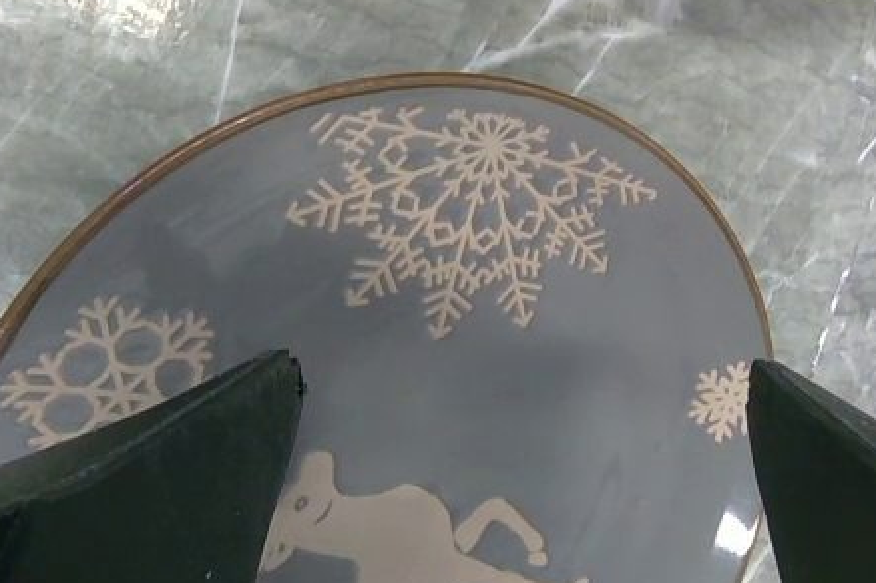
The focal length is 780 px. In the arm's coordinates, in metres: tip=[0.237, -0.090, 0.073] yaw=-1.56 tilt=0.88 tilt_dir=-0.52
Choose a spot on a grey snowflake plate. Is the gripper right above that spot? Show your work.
Grey snowflake plate: at (518, 307)
Where the gripper would land: (417, 322)
Gap right in the image ≈ 0.028 m
Gap up in the image ≈ 0.001 m
Image right, in the arm's axes = (cos(yaw), sin(yaw)) = (cos(-1.56), sin(-1.56)) = (0.011, -1.000)
Image up, in the arm's axes = (-sin(yaw), cos(yaw)) = (1.000, 0.011)
Move = gap right × image right + gap up × image up = 0.028 × (0.011, -1.000) + 0.001 × (1.000, 0.011) = (0.001, -0.028) m
Goal = tip + move = (0.237, -0.090) + (0.001, -0.028) = (0.238, -0.118) m
Length of the move = √(0.001² + (-0.028)²) = 0.028 m
Lined up (within 0.02 m)? 0.028 ≥ 0.02, so no
